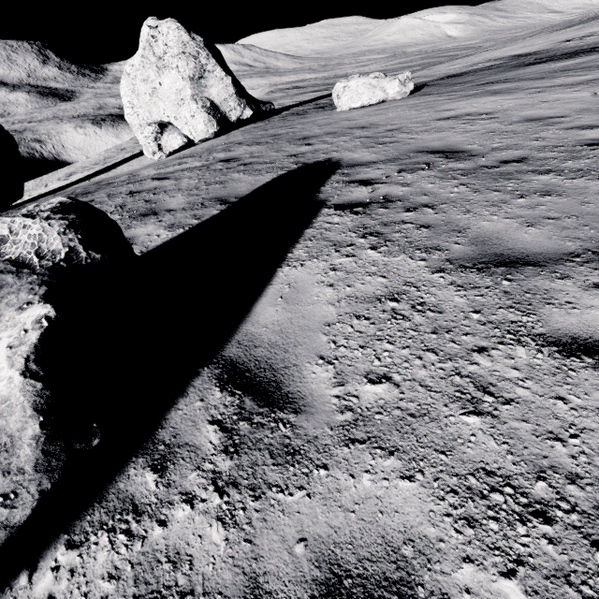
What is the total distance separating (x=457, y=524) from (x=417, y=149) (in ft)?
21.5

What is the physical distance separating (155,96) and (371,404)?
62.4 feet

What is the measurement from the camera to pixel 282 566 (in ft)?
4.60

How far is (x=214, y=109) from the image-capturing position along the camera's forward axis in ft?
51.3

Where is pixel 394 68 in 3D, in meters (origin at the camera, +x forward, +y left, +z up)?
(71.19, -22.58, 54.84)

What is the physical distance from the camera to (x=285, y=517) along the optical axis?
155 cm

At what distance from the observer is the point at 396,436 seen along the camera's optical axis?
1.76 metres

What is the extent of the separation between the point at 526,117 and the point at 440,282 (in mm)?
6584

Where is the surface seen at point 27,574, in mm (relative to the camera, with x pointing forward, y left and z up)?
(1553, 1410, -1424)

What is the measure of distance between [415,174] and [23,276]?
521 centimetres

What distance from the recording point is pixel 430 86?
1450 cm

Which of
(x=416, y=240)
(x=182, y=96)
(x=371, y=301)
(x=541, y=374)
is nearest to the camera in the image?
(x=541, y=374)

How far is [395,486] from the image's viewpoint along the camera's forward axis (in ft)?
5.14

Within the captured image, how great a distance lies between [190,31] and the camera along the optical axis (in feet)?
50.4

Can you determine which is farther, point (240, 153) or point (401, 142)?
point (240, 153)

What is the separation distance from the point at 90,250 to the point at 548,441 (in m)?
3.23

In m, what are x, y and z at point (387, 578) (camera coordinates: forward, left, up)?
(1.31, -0.39, -1.22)

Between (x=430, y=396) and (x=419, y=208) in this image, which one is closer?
(x=430, y=396)

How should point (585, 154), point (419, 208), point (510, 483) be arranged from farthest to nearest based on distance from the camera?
point (585, 154) > point (419, 208) > point (510, 483)

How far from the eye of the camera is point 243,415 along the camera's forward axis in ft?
6.69

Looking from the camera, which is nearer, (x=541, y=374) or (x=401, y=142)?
(x=541, y=374)

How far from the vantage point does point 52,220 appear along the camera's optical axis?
7.25 ft

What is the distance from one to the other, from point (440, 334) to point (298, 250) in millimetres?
1917
